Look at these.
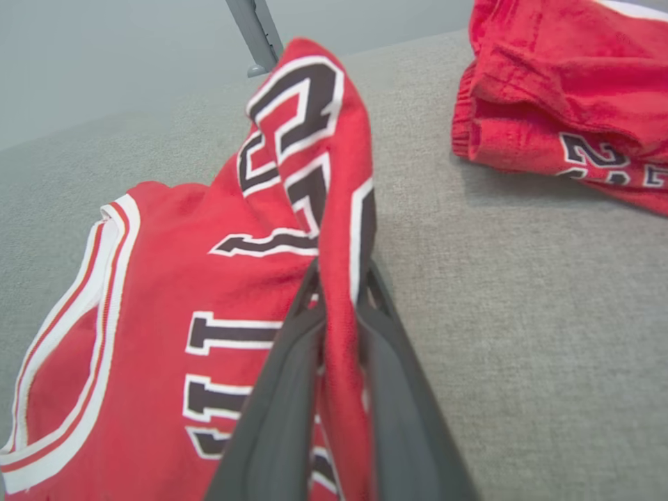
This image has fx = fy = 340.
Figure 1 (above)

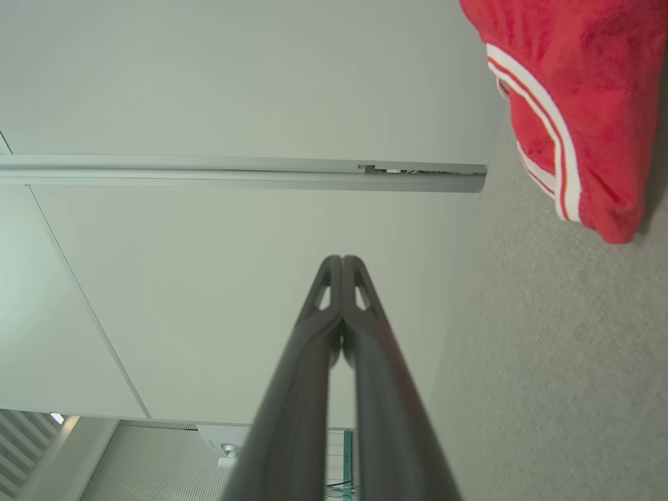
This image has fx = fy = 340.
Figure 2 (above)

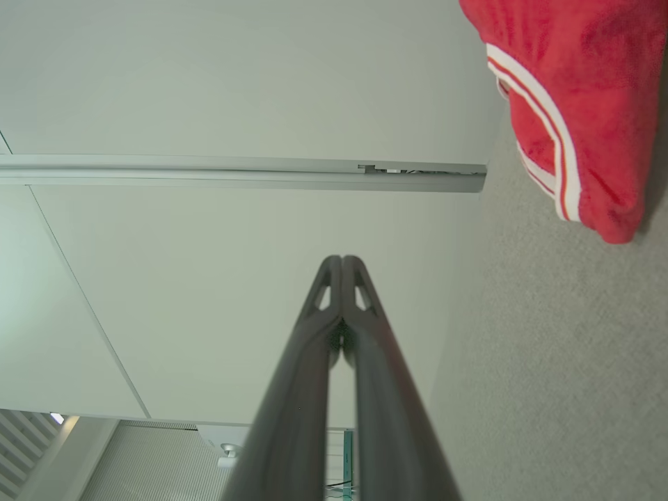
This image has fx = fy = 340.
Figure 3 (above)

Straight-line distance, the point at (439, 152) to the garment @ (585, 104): 22.7 in.
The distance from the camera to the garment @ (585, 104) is 5.6 in.
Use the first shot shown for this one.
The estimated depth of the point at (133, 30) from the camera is 25.0 in.
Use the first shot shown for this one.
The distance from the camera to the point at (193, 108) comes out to 14.1 in.
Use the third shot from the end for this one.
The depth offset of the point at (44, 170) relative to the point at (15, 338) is 5.7 in.
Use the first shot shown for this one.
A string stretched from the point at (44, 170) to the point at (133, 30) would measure 16.6 in.
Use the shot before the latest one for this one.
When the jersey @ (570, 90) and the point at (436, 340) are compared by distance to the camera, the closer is the jersey @ (570, 90).
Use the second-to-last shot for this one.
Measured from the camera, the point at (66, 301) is 40.9 in away.
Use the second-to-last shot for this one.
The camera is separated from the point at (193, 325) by 41.9 in.
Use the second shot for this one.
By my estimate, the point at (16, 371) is 50.4 in from the camera.
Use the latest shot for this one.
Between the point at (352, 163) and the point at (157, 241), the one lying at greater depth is the point at (157, 241).
